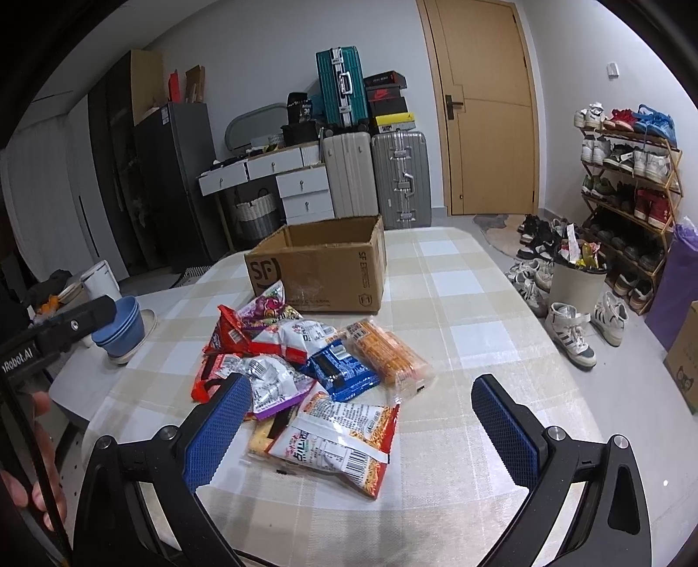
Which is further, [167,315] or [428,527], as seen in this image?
[167,315]

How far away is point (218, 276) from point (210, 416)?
68.6 cm

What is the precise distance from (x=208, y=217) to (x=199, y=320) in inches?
81.91

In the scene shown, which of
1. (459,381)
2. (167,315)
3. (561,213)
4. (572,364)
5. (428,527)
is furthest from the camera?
(561,213)

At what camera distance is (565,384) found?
0.816 feet

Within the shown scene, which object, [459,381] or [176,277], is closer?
[459,381]

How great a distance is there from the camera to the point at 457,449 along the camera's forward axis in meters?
0.222

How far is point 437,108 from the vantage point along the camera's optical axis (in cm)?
194.8

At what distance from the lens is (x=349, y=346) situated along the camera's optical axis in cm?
35.5

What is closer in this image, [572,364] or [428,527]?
[428,527]

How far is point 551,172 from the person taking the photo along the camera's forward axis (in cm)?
213.2

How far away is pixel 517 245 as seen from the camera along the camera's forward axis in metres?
1.788

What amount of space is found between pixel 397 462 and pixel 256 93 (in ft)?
9.195

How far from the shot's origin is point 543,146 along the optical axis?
2.067m

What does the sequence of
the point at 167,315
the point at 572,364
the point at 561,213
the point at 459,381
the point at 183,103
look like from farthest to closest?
the point at 561,213 > the point at 183,103 > the point at 572,364 > the point at 167,315 > the point at 459,381

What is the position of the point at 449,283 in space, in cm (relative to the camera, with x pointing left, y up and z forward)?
(-16.7, 3.3, 48.2)

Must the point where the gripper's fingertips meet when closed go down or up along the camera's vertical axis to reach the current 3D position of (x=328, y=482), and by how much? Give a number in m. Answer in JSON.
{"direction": "down", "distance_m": 0.136}

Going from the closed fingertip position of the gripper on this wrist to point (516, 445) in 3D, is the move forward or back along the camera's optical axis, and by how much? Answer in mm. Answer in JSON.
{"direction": "back", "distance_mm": 62}

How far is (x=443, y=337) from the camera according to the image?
36.4 centimetres

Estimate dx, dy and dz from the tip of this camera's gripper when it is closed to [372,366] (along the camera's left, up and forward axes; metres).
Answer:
(-0.013, -0.042, 0.187)

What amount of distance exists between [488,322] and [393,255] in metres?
0.298

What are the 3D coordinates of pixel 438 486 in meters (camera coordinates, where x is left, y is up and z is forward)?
(-0.070, -0.168, 0.194)

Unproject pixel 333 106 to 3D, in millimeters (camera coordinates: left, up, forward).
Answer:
(201, 1436, 1585)

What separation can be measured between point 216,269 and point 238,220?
1601 millimetres

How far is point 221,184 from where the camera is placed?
1.831 metres

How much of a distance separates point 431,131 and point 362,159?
920 millimetres

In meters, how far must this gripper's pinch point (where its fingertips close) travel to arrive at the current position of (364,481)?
0.128
